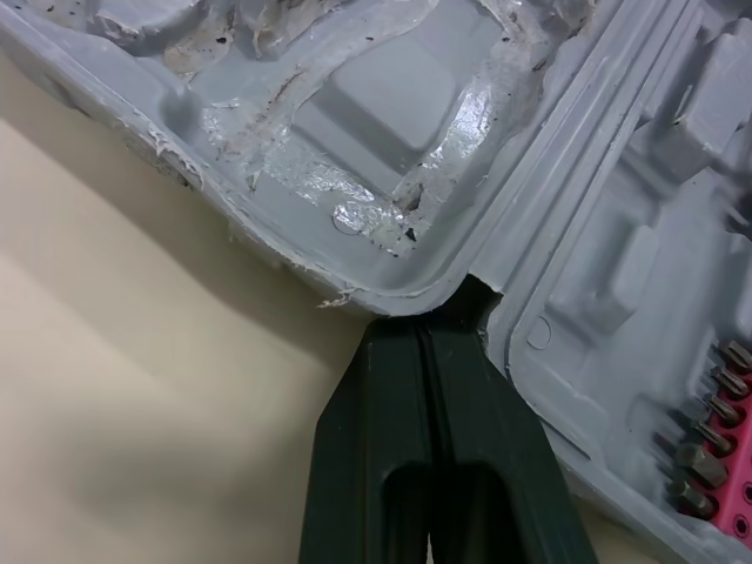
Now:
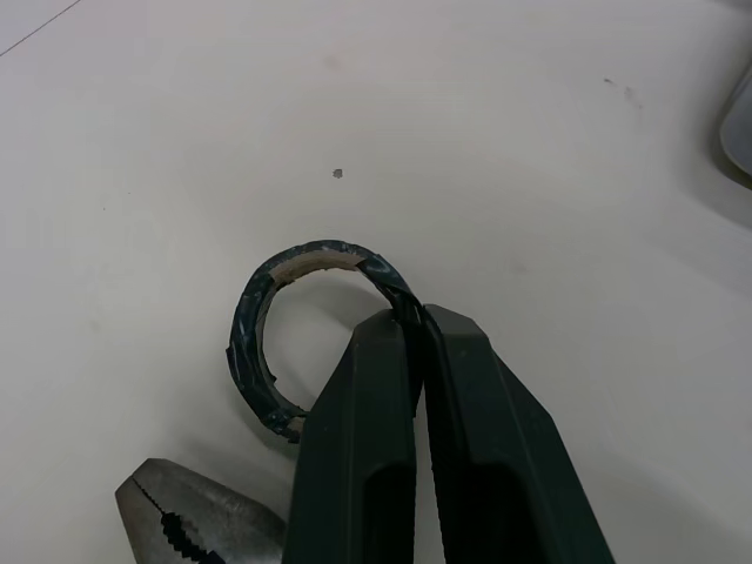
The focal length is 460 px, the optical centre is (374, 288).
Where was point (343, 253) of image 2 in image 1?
moved
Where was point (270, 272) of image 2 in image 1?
moved
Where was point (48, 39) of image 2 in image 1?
out of view
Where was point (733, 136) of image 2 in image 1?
out of view
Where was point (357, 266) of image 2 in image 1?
moved
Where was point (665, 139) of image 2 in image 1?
out of view
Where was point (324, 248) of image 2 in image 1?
moved
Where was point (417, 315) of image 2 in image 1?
on the gripper
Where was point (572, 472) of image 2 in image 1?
on the gripper
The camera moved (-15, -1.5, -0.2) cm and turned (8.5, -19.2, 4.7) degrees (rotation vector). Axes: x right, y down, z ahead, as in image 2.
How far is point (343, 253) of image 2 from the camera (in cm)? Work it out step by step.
Same point in image 1: it moved, so can't triangulate
Depth by eye ≈ 9.6 cm
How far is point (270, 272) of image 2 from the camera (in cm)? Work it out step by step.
Same point in image 1: it moved, so can't triangulate
Depth by eye ≈ 9.8 cm
